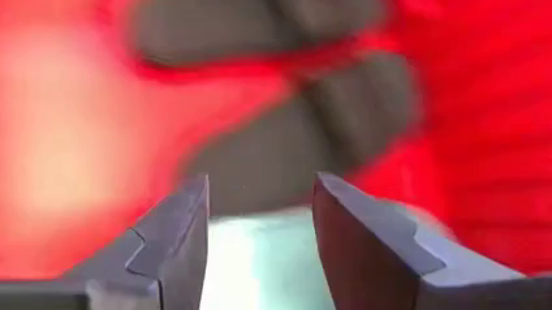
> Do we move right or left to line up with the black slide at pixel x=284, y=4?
right
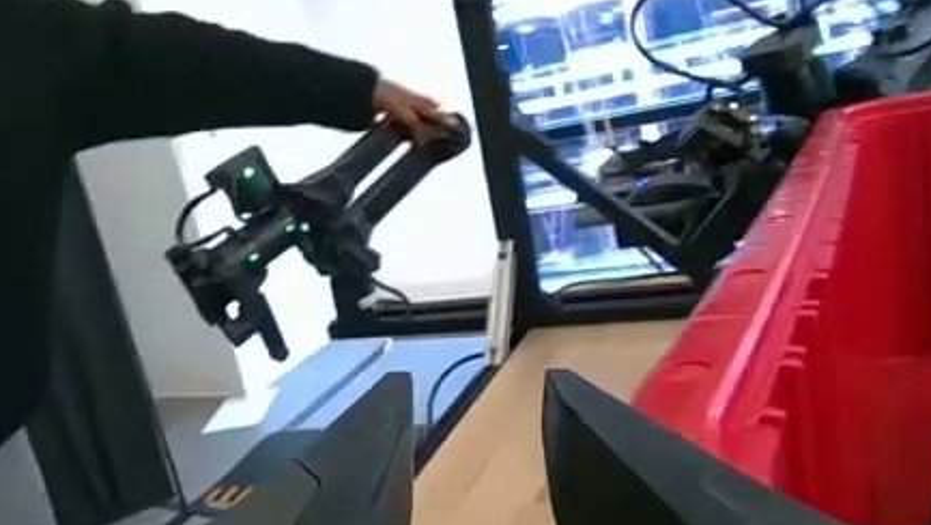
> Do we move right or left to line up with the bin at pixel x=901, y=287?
right
